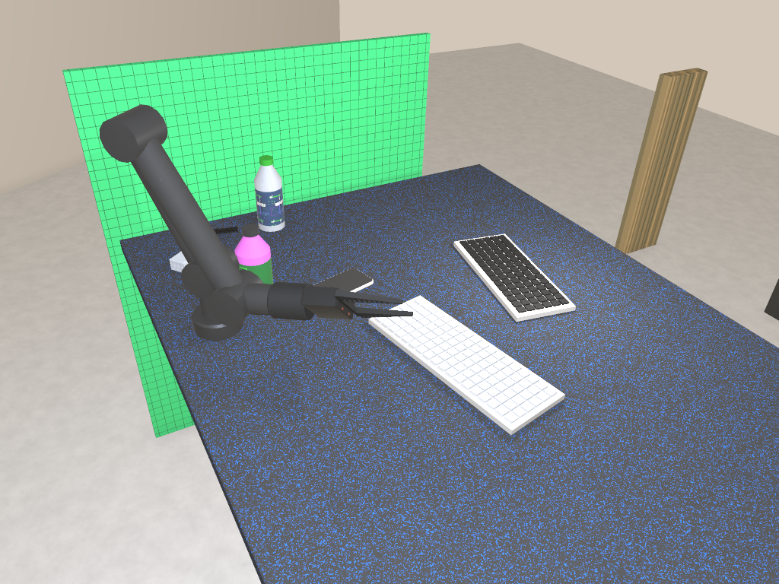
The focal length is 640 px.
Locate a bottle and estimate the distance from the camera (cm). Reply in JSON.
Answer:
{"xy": [268, 196], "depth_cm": 144.6}

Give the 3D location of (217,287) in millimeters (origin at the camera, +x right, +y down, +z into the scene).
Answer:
(-289, -8, 1076)

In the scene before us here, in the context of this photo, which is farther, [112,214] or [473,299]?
[112,214]

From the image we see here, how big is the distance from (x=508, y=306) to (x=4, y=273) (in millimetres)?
2688

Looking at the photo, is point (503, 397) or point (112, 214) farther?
point (112, 214)

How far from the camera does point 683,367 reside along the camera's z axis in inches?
44.69

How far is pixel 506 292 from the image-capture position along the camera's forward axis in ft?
4.218

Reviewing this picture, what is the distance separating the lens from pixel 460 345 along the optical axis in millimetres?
1142

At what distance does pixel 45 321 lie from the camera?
2.716 meters

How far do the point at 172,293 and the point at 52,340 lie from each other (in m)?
1.641

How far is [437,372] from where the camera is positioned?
1089mm

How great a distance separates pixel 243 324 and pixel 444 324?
373 mm

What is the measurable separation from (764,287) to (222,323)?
288.4cm

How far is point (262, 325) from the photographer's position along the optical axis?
1201 millimetres

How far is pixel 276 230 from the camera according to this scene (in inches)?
59.06

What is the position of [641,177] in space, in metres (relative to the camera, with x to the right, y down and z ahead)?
(1.205, -0.547, 3.070)

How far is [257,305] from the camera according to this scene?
1071 millimetres

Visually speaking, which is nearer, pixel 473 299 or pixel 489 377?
pixel 489 377
